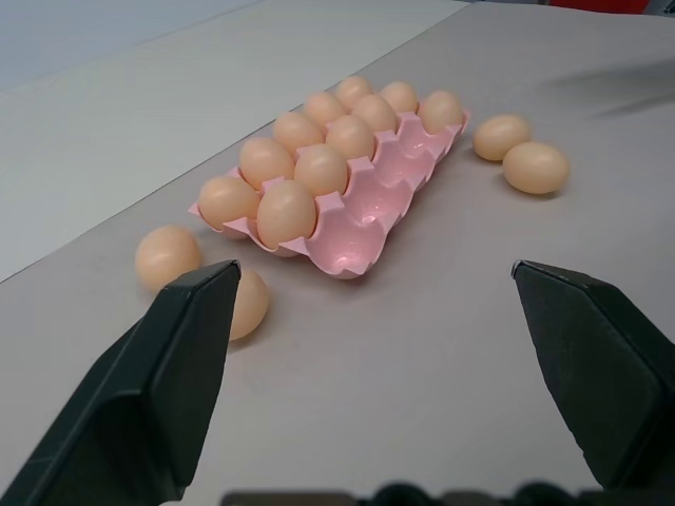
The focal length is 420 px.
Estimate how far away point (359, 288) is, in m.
0.266
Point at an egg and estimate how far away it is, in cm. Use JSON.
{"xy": [167, 253], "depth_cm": 25.5}
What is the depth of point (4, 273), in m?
0.295
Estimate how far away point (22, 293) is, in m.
0.280
